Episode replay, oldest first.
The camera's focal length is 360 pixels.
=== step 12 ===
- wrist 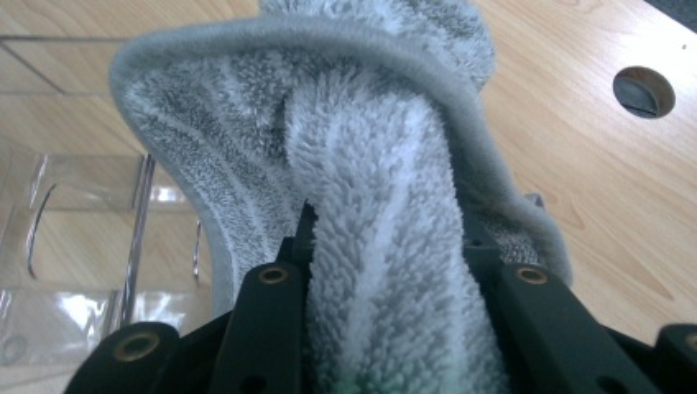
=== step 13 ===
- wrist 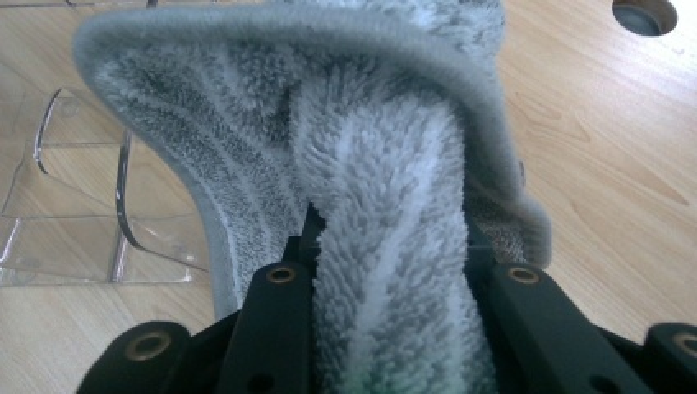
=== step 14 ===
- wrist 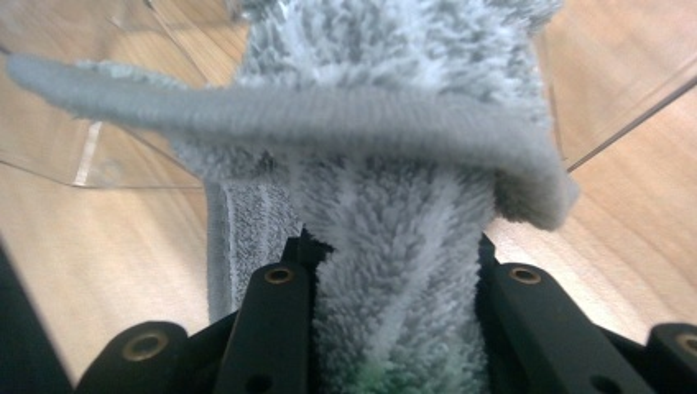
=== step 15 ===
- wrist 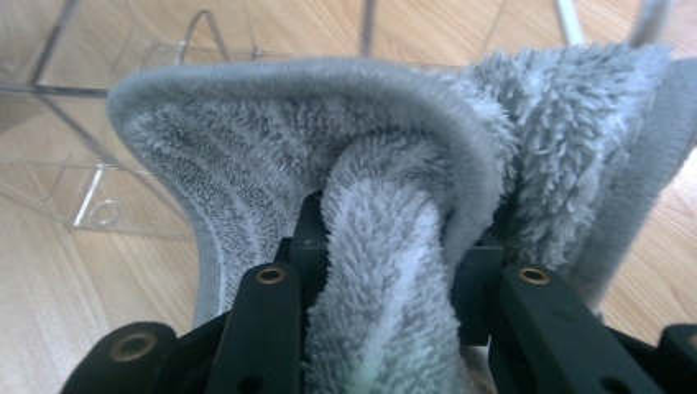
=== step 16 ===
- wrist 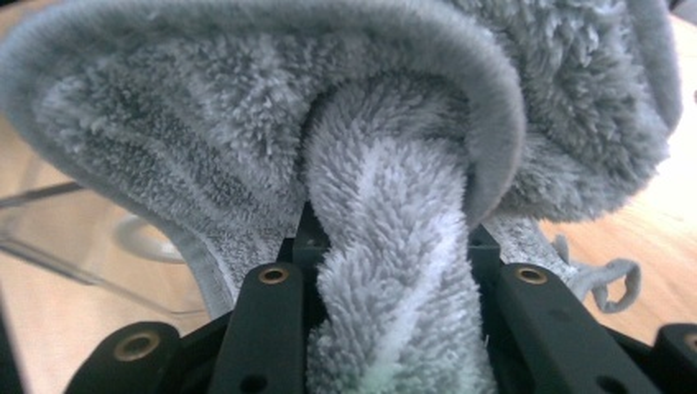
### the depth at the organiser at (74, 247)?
0.242m

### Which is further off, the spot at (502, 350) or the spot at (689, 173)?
The spot at (689, 173)

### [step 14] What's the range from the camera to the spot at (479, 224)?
0.071m

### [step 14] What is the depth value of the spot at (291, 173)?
0.075m

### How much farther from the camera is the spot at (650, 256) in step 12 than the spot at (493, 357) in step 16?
0.184m

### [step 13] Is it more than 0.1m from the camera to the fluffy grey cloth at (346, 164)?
No

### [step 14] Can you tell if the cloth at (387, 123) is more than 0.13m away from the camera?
No

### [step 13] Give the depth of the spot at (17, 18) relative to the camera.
0.303m

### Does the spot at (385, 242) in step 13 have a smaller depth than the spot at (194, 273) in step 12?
Yes

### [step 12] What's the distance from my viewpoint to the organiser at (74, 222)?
0.251m

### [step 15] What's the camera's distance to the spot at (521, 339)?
0.060m

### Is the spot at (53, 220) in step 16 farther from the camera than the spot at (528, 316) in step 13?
Yes

